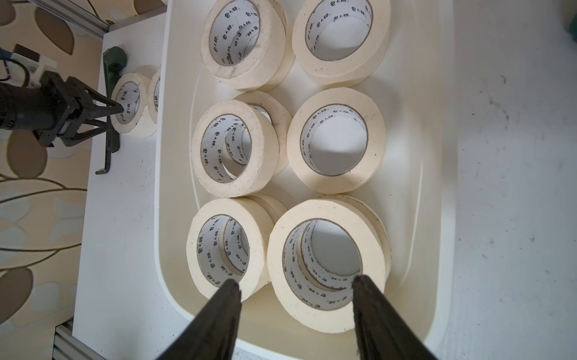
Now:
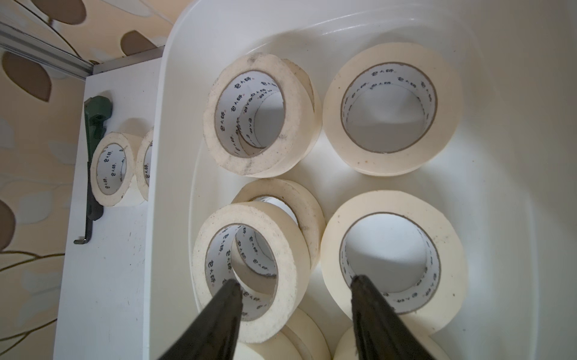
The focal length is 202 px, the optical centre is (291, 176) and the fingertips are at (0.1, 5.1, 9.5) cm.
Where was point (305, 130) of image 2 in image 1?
[275, 42]
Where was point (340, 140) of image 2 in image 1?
[304, 55]
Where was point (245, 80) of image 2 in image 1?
[232, 10]
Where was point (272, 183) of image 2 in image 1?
[253, 94]
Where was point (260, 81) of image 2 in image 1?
[245, 11]
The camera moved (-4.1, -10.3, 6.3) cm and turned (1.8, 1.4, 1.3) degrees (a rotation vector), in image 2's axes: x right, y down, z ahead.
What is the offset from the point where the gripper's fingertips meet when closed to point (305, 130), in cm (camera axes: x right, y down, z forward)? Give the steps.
In image 1: (275, 42)
Lens distortion: small, but non-square pixels can throw off triangulation
Estimated depth ≈ 18.9 cm
Right of the camera ≈ 1.3 cm
Down from the camera ≈ -4.1 cm
From the fingertips = (right, down, depth) - fingertips = (1.3, -4.1, 18.9) - (0.1, 5.1, 9.5) = (1.2, -9.2, 9.4) cm
If I closed now, would that point be between the fingertips? no
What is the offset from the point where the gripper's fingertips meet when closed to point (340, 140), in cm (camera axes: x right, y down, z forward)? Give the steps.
In image 1: (304, 55)
Lens distortion: small, but non-square pixels can throw off triangulation
Estimated depth ≈ 19.9 cm
Right of the camera = (x - centre x) · depth / focal length = (340 - 291) · 19.9 / 202 = 4.8 cm
Down from the camera = (y - centre y) · depth / focal length = (140 - 176) · 19.9 / 202 = -3.5 cm
From the fingertips = (right, down, depth) - fingertips = (4.8, -3.5, 19.9) - (0.1, 5.1, 9.5) = (4.7, -8.6, 10.4) cm
If I closed now, would that point be between the fingertips? no
